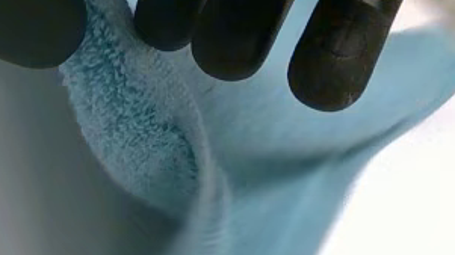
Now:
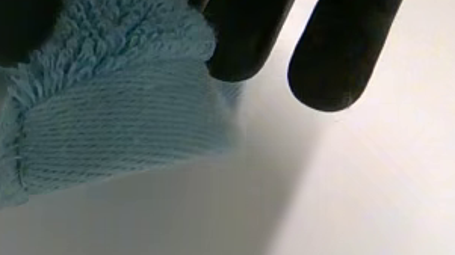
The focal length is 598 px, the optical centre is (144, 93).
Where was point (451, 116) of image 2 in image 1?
out of view
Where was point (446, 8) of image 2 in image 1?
out of view
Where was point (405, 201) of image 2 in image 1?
out of view
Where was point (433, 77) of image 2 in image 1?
out of view
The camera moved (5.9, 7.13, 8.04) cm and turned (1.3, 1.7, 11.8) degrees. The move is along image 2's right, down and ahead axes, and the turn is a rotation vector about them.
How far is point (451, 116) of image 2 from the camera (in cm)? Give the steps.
Match in image 1: out of view, so can't triangulate
Depth ≈ 38.2 cm
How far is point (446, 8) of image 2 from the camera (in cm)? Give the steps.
Match in image 1: out of view, so can't triangulate
Depth ≈ 47.3 cm
